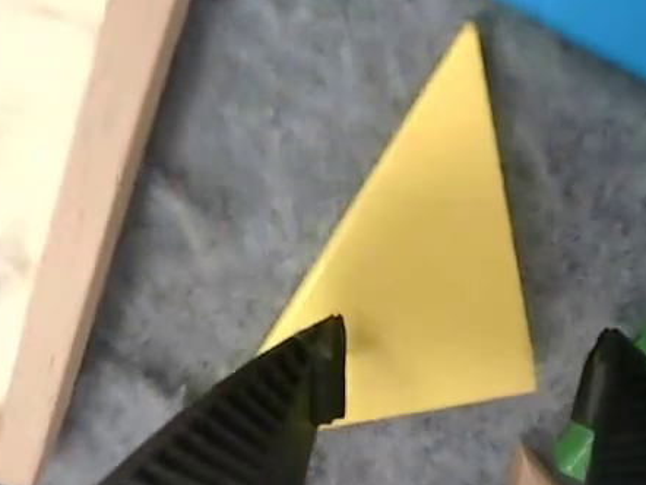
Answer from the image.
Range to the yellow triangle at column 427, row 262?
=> About 322 millimeters
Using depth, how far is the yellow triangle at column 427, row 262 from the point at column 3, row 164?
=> About 211 millimeters
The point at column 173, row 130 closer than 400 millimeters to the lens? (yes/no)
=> Yes
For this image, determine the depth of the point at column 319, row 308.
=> About 339 millimeters
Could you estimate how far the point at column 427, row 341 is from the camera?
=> About 340 millimeters
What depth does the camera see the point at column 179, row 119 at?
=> About 322 millimeters
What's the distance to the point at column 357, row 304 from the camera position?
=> About 336 millimeters
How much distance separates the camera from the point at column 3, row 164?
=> About 333 millimeters
